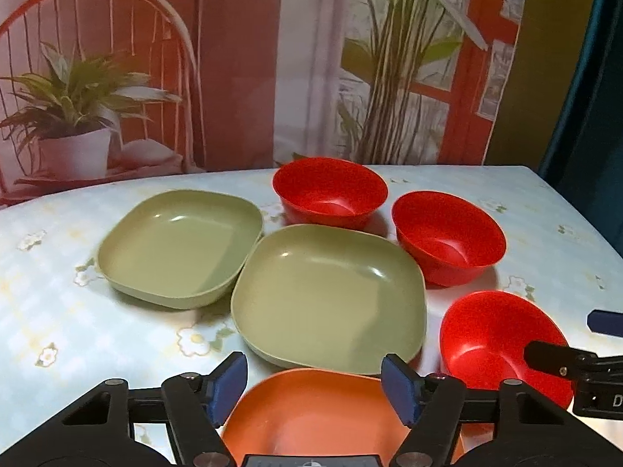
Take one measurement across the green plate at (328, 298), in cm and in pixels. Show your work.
Physical size ≈ 14.7 cm
Edges: (234, 290), (425, 307)
Size in pixels = sqrt((425 - 234)^2 + (307 - 290)^2) = 192 px
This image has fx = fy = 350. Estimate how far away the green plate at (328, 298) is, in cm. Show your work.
Depth = focal length * physical size / size in pixels = 350 * 14.7 / 192 = 26.8 cm
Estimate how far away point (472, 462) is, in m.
0.055
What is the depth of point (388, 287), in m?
0.304
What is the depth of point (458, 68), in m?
0.429
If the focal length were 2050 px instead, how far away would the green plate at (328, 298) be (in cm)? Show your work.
Depth = focal length * physical size / size in pixels = 2050 * 14.7 / 192 = 157.0 cm
